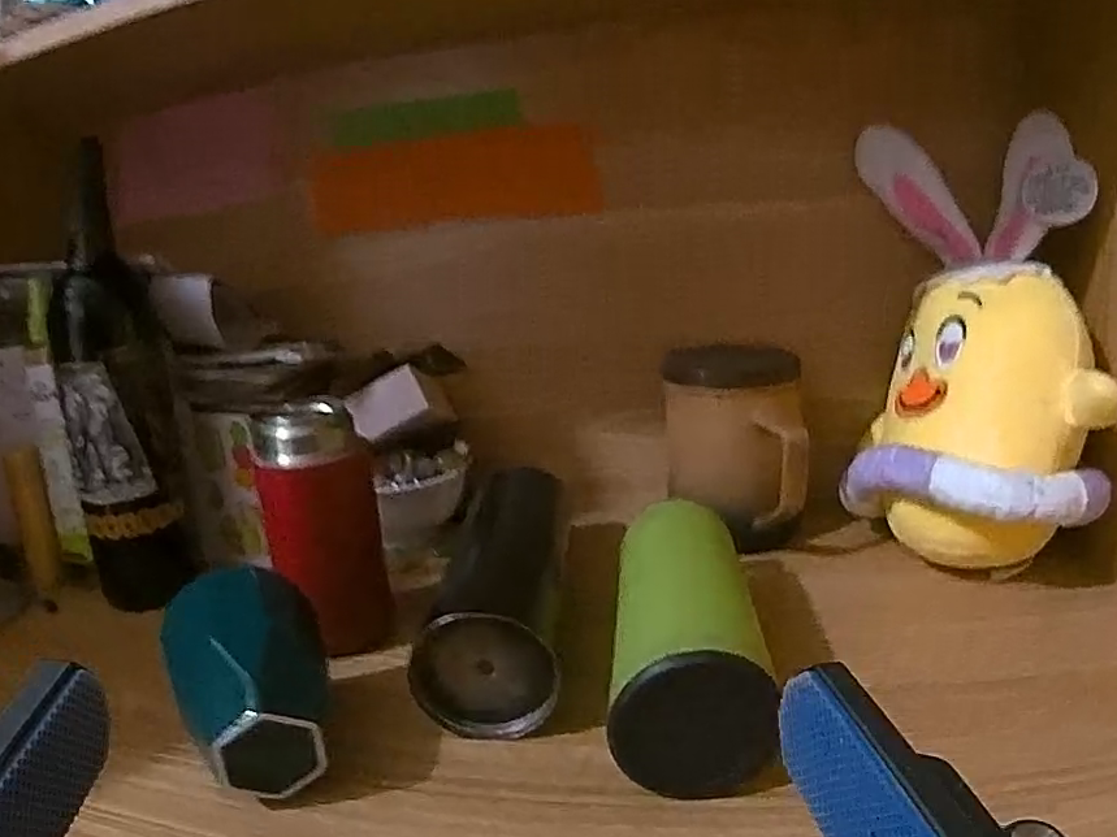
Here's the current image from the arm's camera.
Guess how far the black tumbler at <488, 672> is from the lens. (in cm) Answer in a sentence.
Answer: The distance from the camera to the black tumbler at <488, 672> is 33 centimetres.
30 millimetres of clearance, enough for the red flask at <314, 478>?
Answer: No
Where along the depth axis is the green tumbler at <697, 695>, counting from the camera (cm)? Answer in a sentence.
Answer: The camera sees the green tumbler at <697, 695> at a depth of 26 centimetres.
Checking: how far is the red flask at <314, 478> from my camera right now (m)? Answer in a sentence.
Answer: Relative to the camera, the red flask at <314, 478> sits at a depth of 0.38 metres.
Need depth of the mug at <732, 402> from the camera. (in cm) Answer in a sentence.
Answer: In camera coordinates, the mug at <732, 402> has a depth of 44 centimetres.
